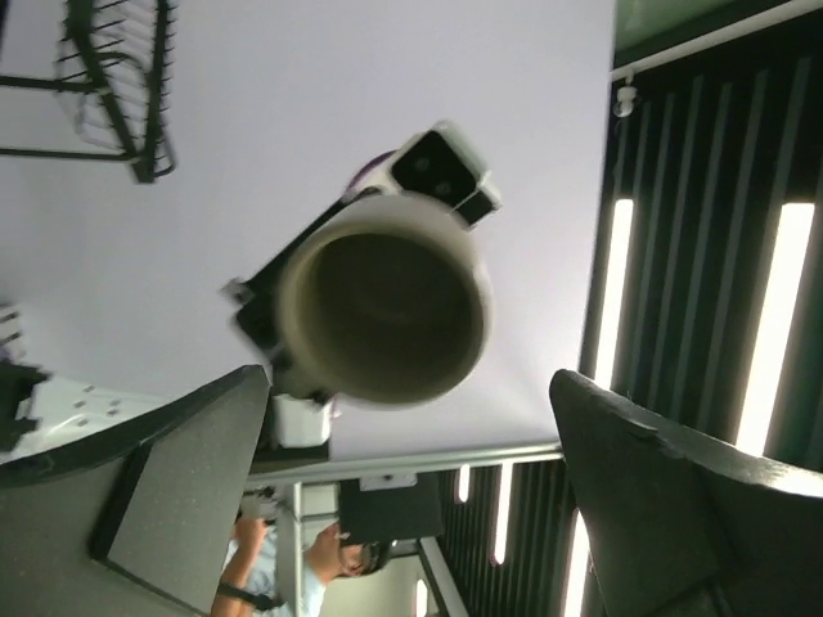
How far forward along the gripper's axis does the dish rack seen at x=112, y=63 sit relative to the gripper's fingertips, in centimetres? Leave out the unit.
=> 32.9
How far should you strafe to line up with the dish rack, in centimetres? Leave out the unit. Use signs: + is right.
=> -24.3
